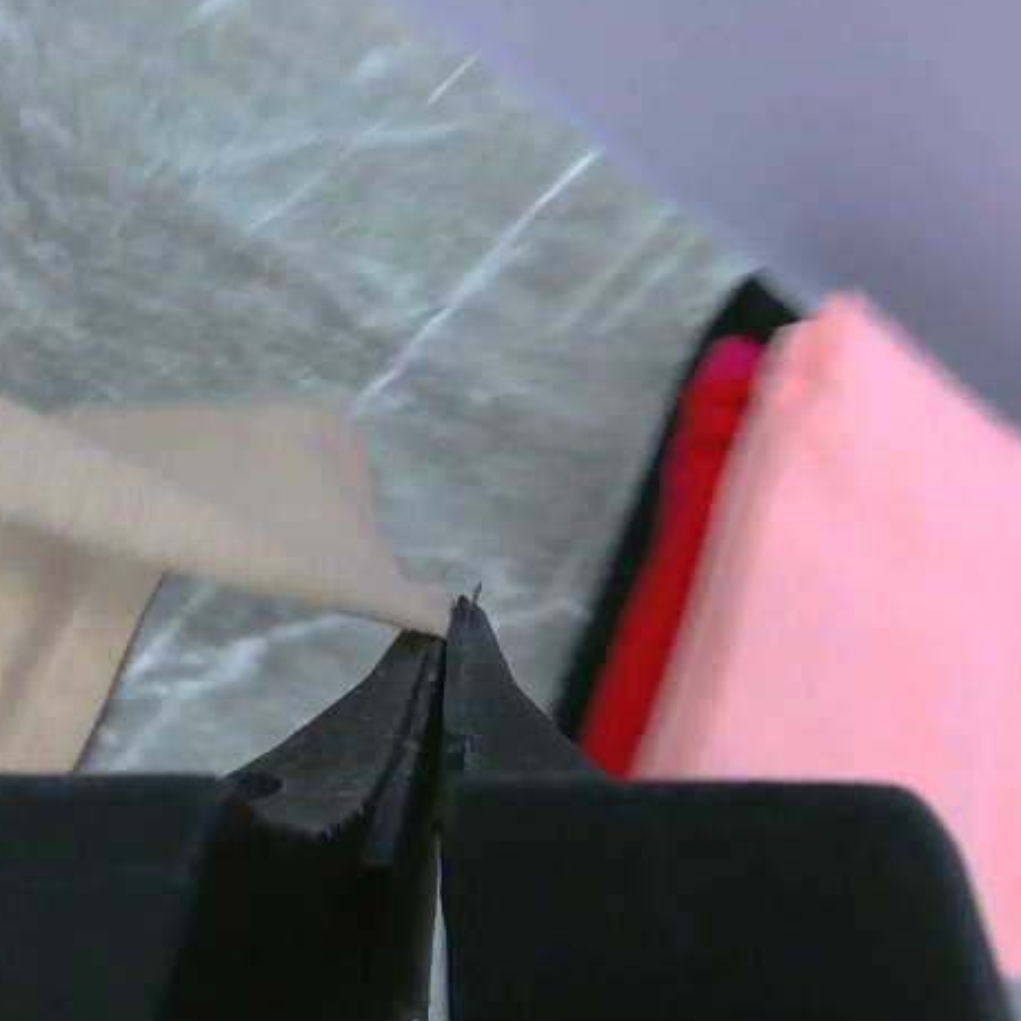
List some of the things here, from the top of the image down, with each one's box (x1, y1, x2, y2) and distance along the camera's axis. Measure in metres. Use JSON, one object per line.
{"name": "black cloth", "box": [553, 277, 797, 739], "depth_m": 0.412}
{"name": "red cloth", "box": [579, 337, 761, 775], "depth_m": 0.376}

